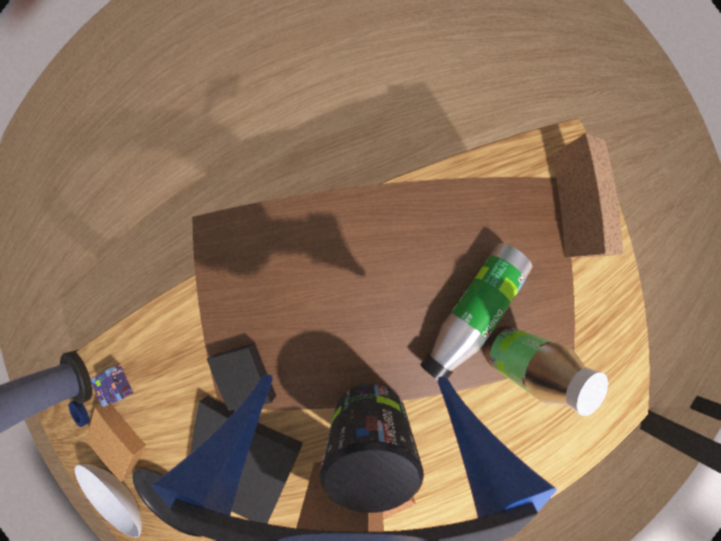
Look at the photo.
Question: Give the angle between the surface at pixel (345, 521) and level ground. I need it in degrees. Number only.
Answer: 90

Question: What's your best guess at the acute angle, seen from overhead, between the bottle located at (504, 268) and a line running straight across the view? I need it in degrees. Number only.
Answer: 53

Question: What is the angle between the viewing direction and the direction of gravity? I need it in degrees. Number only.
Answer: 1

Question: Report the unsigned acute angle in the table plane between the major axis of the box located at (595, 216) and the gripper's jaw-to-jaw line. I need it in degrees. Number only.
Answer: 88

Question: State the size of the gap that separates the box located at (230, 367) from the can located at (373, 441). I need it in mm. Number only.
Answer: 62

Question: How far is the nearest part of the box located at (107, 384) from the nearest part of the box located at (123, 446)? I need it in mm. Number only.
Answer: 11

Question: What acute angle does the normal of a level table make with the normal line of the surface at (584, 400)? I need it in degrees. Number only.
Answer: 1

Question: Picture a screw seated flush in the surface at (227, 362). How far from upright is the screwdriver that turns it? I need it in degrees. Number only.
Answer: 0

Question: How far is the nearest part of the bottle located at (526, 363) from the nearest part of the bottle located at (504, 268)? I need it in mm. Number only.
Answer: 14

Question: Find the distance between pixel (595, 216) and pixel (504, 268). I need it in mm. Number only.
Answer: 121

